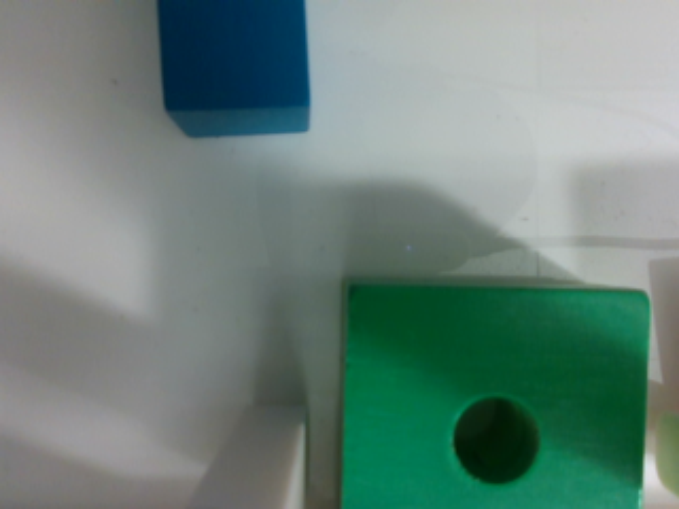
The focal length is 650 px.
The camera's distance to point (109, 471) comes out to 15.6 centimetres.
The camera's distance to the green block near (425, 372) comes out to 12.8 centimetres.
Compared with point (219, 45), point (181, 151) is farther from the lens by 2.7 centimetres.
